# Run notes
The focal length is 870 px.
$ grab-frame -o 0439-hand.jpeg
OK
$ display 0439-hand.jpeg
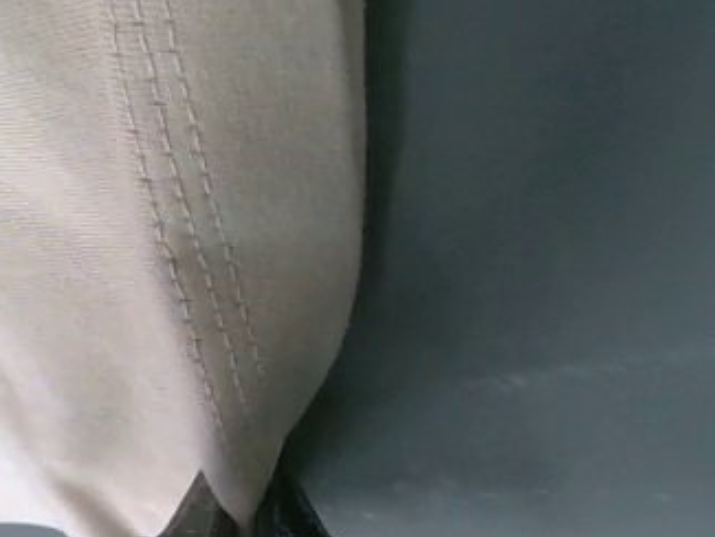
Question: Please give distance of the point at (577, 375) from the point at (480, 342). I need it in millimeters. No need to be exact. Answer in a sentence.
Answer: distance from the point at (577, 375) to the point at (480, 342) is roughly 12 mm

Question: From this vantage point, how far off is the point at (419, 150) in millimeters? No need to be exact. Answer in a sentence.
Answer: The camera is separated from the point at (419, 150) by 92 mm.

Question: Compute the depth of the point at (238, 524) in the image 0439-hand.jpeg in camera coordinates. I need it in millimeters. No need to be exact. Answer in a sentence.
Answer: The distance between the camera and the point at (238, 524) in the image 0439-hand.jpeg comes out to 108 mm.

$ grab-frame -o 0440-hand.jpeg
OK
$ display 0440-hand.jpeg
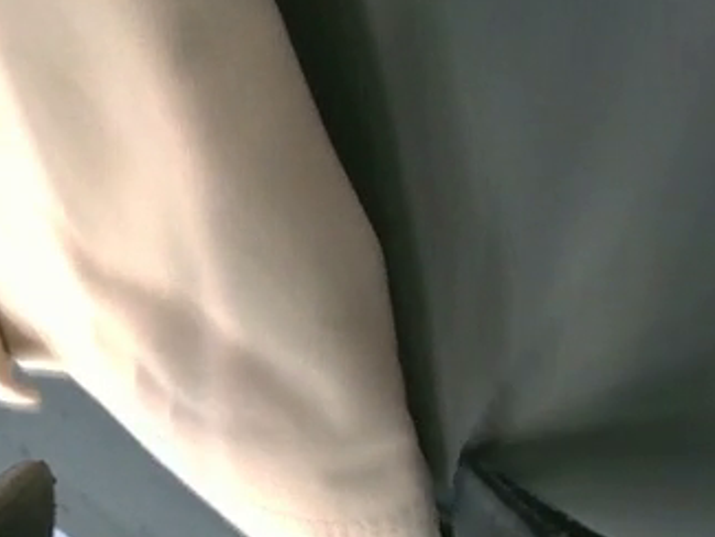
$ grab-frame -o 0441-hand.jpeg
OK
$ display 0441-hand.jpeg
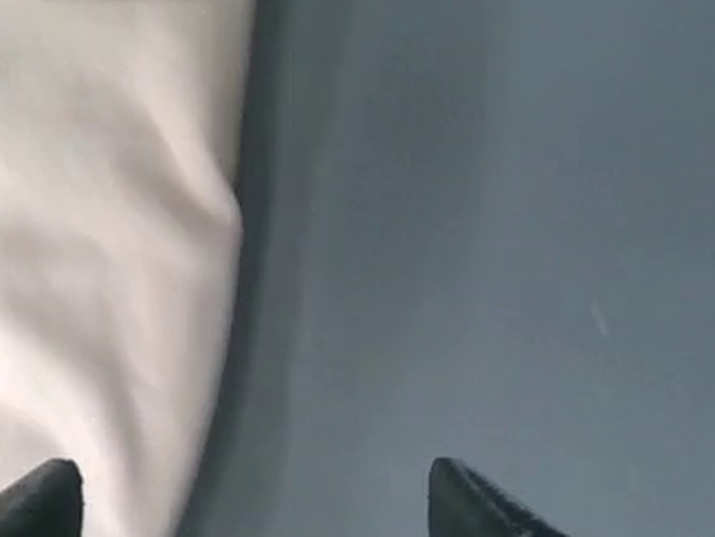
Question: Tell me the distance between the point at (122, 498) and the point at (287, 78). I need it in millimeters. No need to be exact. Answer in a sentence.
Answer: In the real scene, the point at (122, 498) and the point at (287, 78) are separated by 120 mm, point to point.

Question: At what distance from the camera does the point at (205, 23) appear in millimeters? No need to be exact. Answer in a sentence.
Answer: The z-distance from the camera to the point at (205, 23) is 203 mm.

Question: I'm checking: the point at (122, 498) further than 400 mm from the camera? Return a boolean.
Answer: false

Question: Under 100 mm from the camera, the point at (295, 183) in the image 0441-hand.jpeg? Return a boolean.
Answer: false

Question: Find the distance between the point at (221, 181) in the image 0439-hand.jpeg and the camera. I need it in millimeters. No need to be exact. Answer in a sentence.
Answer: The estimated depth of the point at (221, 181) in the image 0439-hand.jpeg from the camera is 96 mm.

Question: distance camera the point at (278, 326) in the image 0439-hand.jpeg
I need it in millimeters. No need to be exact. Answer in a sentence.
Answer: Judging by eye, the point at (278, 326) in the image 0439-hand.jpeg is 107 mm from the camera.

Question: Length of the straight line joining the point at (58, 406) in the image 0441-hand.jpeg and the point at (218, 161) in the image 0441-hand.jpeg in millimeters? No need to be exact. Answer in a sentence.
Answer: The estimated distance from the point at (218, 161) in the image 0441-hand.jpeg to the point at (58, 406) in the image 0441-hand.jpeg is 76 mm.

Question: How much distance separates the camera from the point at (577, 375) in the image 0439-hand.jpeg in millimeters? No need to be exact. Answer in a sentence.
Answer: The point at (577, 375) in the image 0439-hand.jpeg lies at roughly 105 mm from the camera.

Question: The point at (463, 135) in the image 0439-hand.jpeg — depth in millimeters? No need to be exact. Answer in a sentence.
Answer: Looking through the camera, the point at (463, 135) in the image 0439-hand.jpeg is about 89 mm away.

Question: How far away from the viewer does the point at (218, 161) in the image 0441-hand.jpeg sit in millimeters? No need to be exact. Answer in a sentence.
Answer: The range from the camera to the point at (218, 161) in the image 0441-hand.jpeg is 207 mm.

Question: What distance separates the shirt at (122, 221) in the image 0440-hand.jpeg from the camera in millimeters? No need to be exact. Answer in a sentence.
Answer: Relative to the camera, the shirt at (122, 221) in the image 0440-hand.jpeg sits at a depth of 128 mm.

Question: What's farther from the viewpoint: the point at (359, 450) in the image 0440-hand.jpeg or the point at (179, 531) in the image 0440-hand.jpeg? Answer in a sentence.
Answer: As for the point at (359, 450) in the image 0440-hand.jpeg and the point at (179, 531) in the image 0440-hand.jpeg, the farther away is the point at (179, 531) in the image 0440-hand.jpeg.

